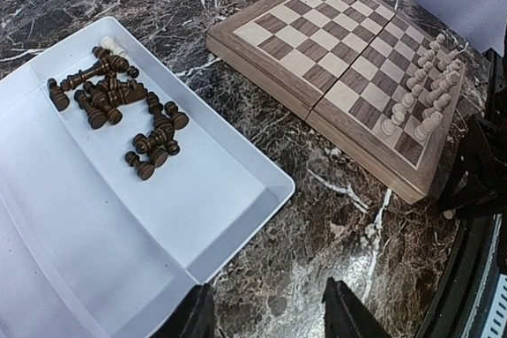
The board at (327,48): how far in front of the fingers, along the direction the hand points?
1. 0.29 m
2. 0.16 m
1.
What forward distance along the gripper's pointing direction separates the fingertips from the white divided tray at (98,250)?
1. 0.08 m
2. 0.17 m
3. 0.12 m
1.
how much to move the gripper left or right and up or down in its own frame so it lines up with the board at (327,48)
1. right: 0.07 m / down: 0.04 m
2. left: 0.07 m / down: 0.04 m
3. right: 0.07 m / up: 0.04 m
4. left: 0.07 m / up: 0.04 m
3.
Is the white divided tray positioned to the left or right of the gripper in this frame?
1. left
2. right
1.
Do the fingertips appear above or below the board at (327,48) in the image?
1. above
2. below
2.
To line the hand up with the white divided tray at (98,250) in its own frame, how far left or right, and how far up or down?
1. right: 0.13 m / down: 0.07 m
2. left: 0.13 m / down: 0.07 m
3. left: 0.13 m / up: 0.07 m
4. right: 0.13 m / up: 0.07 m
2.
